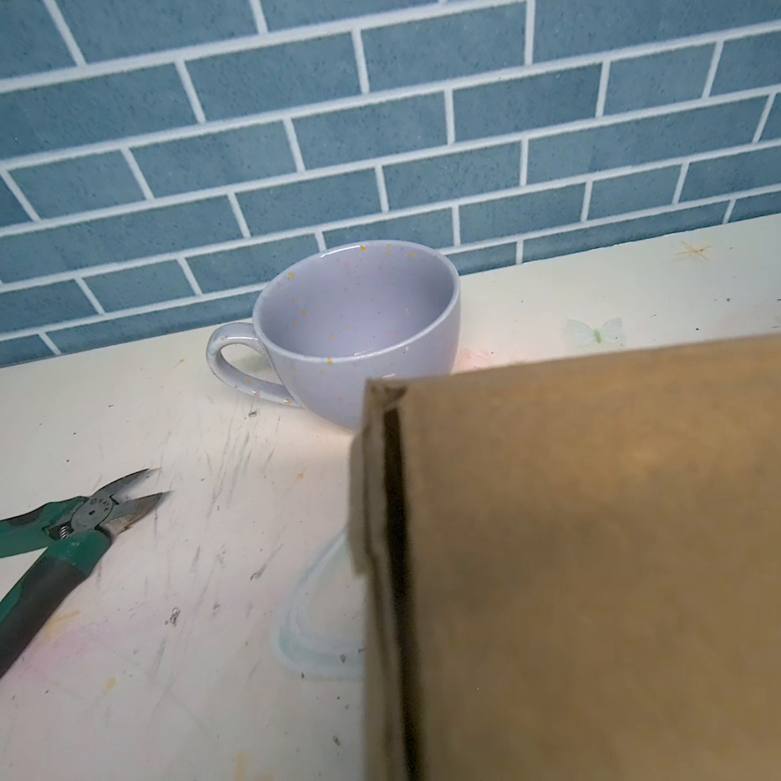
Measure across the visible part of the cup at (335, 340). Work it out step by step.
Physical span ≈ 14.6 cm
Endpoints: (252, 394), (454, 265)
Span in pixels = sqrt((454 - 252)^2 + (394 - 265)^2) = 240 px
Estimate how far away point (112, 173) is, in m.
0.345
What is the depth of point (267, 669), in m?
0.198
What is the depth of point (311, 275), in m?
0.287
